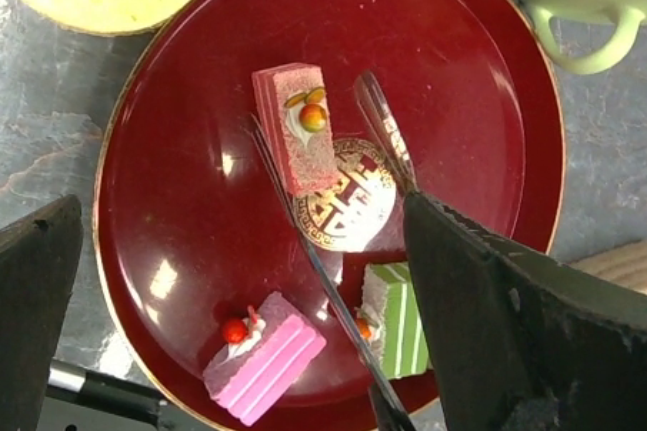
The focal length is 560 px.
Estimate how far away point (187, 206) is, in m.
0.309
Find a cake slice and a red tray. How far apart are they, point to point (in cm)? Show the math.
Cake slice: pixel (257, 368), depth ≈ 30.9 cm
Red tray: pixel (197, 243), depth ≈ 31.5 cm
Difference across the image ≈ 7.6 cm
Depth difference = 31.5 − 30.9 = 0.6 cm
Total distance = √(difference across the image² + depth difference²) = √(7.6² + 0.6²) = 7.6 cm
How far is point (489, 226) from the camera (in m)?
0.384
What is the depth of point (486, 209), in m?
0.381
